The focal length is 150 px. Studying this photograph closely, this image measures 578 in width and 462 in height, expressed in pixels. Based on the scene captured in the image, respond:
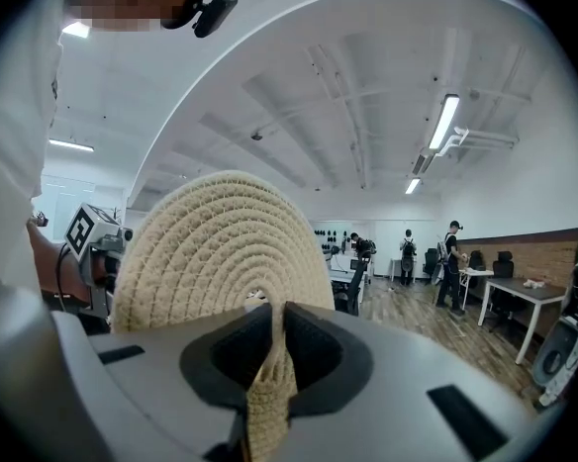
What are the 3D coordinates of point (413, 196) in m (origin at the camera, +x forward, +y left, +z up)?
(4.485, -4.449, 1.227)

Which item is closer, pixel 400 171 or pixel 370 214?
pixel 400 171

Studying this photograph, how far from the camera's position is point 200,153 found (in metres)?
3.75

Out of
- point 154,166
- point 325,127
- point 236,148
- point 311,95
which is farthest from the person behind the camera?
point 236,148

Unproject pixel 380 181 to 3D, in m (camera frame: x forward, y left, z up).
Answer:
(4.748, -3.243, 1.735)

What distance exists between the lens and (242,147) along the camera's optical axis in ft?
11.78

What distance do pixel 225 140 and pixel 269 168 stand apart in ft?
6.25

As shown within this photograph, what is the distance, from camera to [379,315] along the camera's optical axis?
2.21 meters

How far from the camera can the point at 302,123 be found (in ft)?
8.90

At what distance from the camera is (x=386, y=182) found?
4729mm

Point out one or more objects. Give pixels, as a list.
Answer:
- lid (216, 252)

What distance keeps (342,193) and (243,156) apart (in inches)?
156.04

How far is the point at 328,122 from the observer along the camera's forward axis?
8.497ft

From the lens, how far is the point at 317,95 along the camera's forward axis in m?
1.98

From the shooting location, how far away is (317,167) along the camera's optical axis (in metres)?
4.33

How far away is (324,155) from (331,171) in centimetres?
102.3

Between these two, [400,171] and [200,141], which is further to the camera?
[400,171]

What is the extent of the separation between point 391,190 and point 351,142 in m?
3.07
